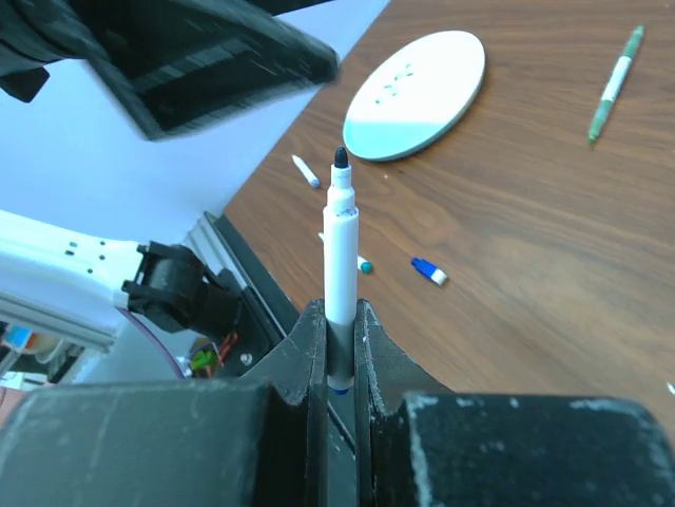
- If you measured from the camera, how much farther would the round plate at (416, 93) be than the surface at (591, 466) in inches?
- Approximately 20.1 inches.
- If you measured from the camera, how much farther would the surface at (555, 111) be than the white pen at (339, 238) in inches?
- Approximately 11.5 inches.
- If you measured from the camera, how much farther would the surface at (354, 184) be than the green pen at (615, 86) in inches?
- Approximately 7.1 inches.
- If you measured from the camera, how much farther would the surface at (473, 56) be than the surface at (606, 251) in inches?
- Approximately 7.4 inches.
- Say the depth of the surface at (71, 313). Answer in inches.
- Approximately 28.3 inches.
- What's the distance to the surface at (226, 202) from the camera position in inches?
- Approximately 31.1 inches.
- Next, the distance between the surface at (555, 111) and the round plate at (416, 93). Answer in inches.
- Approximately 7.7 inches.
